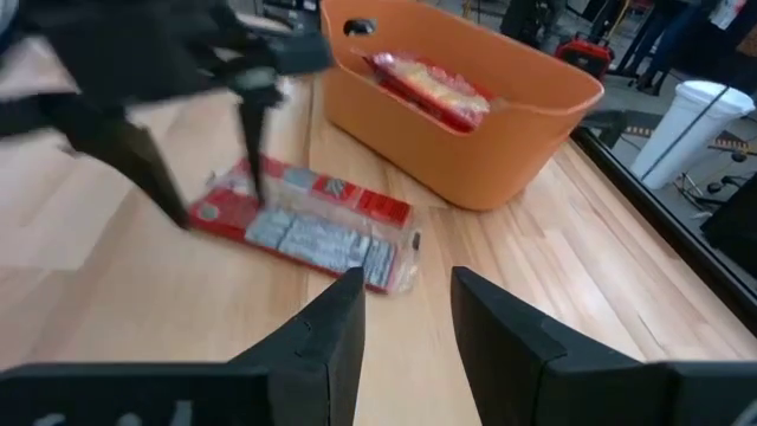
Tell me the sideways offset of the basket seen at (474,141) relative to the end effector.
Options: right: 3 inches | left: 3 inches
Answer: right: 3 inches
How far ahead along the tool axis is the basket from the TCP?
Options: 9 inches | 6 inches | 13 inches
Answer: 9 inches
